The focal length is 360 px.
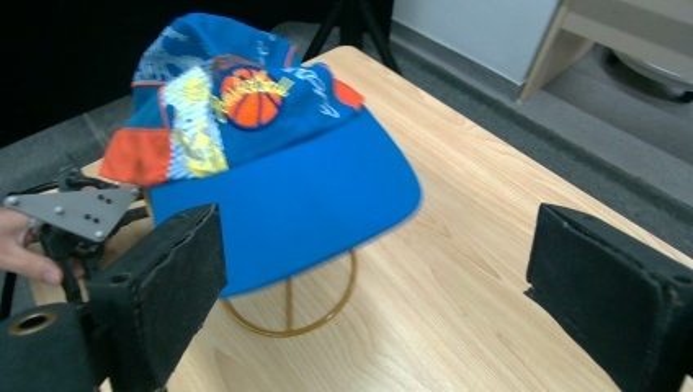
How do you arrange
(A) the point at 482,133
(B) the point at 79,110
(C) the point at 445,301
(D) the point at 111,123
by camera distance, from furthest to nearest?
(D) the point at 111,123
(B) the point at 79,110
(A) the point at 482,133
(C) the point at 445,301

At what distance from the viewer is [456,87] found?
158.1 cm

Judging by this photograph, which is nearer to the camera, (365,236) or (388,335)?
(365,236)

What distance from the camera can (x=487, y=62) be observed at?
5.008 feet

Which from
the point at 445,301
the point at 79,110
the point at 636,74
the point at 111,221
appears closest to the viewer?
the point at 111,221

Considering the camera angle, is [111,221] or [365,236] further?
[111,221]

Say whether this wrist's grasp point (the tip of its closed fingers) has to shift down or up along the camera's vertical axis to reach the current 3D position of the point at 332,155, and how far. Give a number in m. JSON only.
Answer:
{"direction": "up", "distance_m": 0.028}

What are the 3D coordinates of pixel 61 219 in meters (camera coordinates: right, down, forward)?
(-0.236, 0.020, 0.292)

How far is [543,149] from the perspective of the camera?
1.350 meters

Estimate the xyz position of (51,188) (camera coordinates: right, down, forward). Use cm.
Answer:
(-27.7, -0.6, 33.1)

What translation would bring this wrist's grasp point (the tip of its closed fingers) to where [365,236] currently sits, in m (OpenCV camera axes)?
(0.000, 0.013, 0.057)

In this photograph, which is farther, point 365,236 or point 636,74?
point 636,74

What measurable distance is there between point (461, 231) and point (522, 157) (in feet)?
0.547

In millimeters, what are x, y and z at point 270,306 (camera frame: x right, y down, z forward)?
(-81, 119, 380)

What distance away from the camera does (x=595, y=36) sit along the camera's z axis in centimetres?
119.8

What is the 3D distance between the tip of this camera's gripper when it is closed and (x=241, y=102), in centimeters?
11.1

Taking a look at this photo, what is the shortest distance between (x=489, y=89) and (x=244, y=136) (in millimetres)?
1599

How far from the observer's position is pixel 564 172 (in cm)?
128.1

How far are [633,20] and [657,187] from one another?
1.861 ft

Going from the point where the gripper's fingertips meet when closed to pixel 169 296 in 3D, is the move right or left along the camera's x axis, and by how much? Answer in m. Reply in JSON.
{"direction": "left", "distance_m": 0.043}

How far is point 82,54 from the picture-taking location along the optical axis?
1231 millimetres

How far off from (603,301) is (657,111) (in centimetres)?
190.5

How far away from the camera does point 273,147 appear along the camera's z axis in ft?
0.620

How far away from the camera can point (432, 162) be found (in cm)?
50.5

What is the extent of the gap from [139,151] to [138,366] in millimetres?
187

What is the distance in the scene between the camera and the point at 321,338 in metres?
0.359
